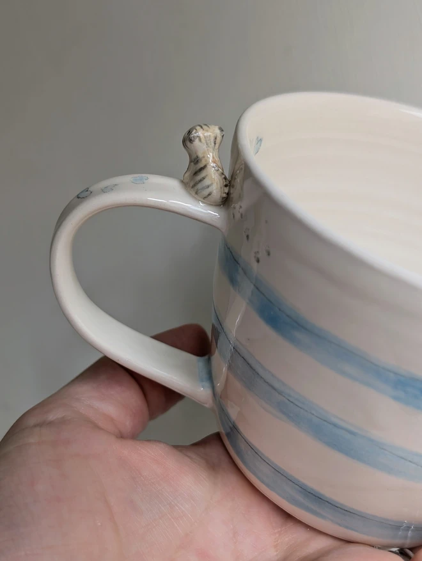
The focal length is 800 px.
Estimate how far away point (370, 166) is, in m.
0.280
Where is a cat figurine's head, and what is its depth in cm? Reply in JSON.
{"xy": [203, 139], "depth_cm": 21.9}
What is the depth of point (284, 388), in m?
0.208
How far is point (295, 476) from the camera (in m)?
0.222
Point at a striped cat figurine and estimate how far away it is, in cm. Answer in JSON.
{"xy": [205, 164], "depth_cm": 21.8}
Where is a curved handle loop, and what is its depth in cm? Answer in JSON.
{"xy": [98, 319], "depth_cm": 25.5}
